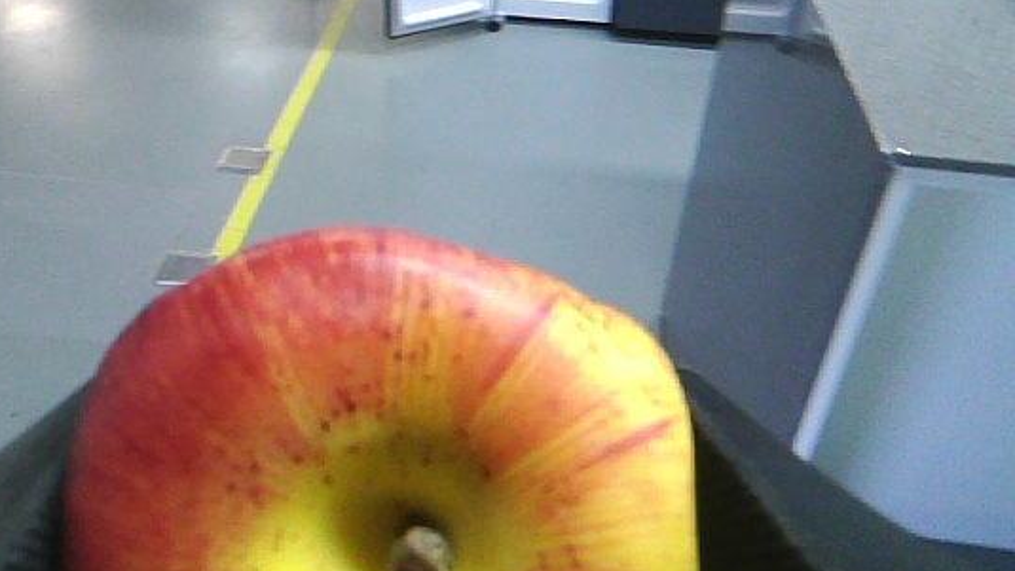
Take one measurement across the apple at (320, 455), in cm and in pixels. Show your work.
True size ≈ 5.8 cm
Endpoints: (73, 455), (691, 455)
Apparent size = 691 − 73 = 618 px
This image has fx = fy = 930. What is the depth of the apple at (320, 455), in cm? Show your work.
Distance from the camera = focal length × true size ÷ apparent size = 930 × 5.8 ÷ 618 = 8.7 cm
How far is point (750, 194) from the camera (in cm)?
130.9
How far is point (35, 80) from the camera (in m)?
2.812
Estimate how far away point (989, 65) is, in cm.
96.0
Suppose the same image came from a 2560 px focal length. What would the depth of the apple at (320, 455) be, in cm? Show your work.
Distance from the camera = focal length × true size ÷ apparent size = 2560 × 5.8 ÷ 618 = 24.0 cm
